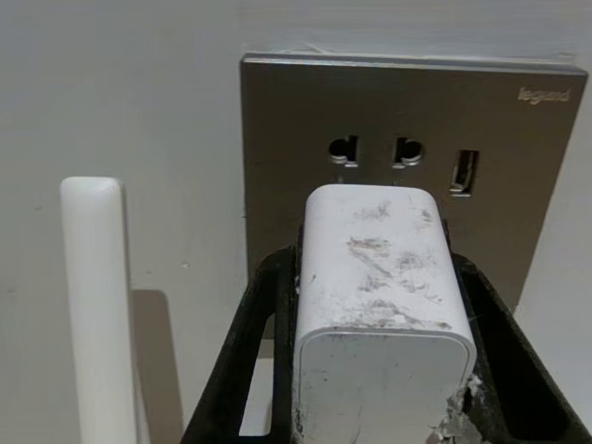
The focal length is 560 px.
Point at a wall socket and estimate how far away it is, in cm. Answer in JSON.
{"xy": [445, 127], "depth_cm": 14.3}
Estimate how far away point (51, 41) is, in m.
0.138
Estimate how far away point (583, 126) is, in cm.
15.3
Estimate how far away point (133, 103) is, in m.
0.147
